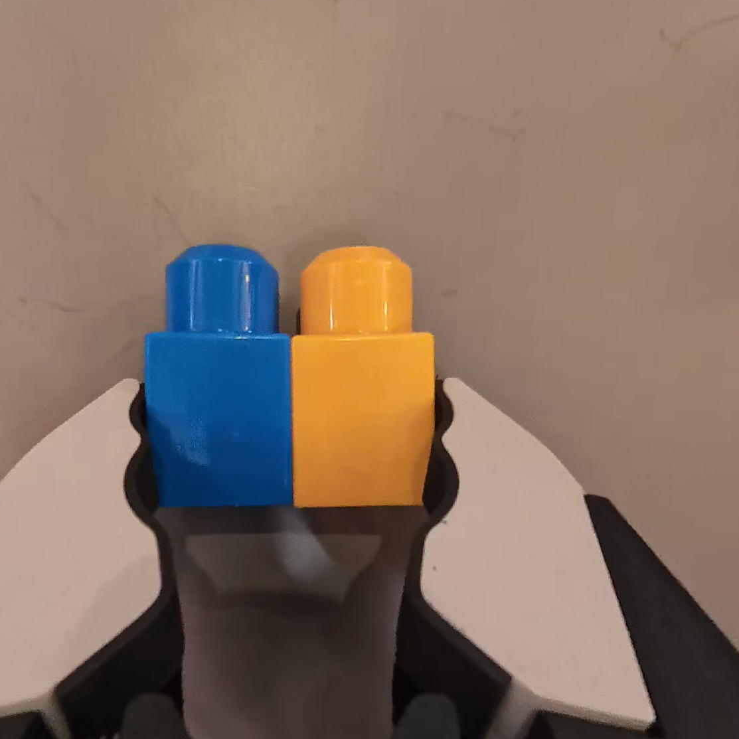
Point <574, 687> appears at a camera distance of 0.062m.
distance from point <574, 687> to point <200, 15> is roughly 0.167m
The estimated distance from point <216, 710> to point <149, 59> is 0.177m.
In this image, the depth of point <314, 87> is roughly 0.150m.
